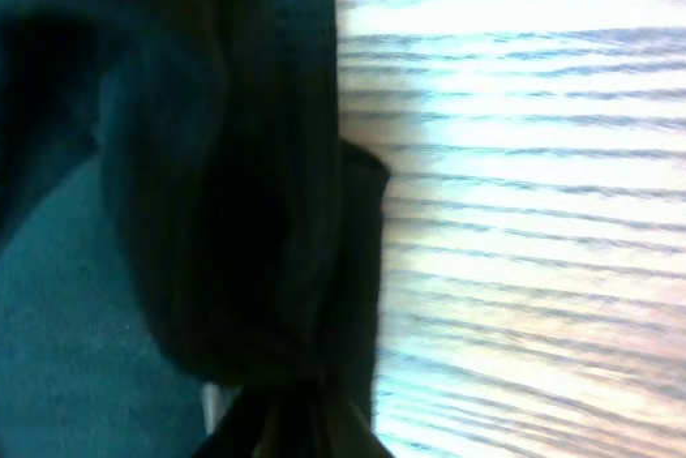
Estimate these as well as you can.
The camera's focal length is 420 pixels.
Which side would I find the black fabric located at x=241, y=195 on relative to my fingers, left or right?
left
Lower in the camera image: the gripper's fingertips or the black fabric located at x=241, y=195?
The gripper's fingertips are lower in the camera image.
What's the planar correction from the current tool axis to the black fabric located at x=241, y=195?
Move 16 millimeters to the left and 24 millimeters up.
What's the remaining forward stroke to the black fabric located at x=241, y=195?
It's 51 millimeters.
